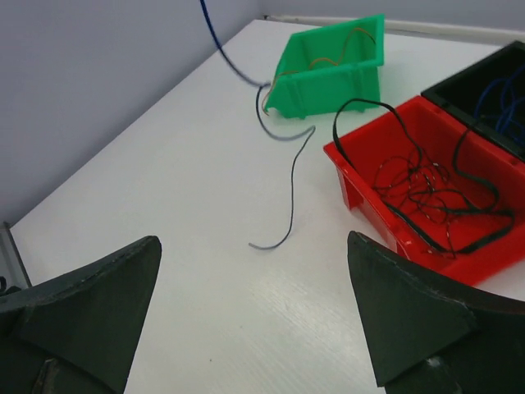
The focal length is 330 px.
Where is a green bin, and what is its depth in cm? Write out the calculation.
Position in the image: (310, 85)
Opposite edges: (274, 81), (383, 57)
Span in the image = sqrt((383 - 274)^2 + (81 - 57)^2) = 112 px
Physical span ≈ 14.6 cm
Depth = focal length * physical span / span in the image = 330 * 14.6 / 112 = 43.0 cm
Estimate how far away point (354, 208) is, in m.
0.378
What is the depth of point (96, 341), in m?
0.093
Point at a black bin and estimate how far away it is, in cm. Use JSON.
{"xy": [495, 78], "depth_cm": 33.9}
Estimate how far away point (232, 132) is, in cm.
54.6
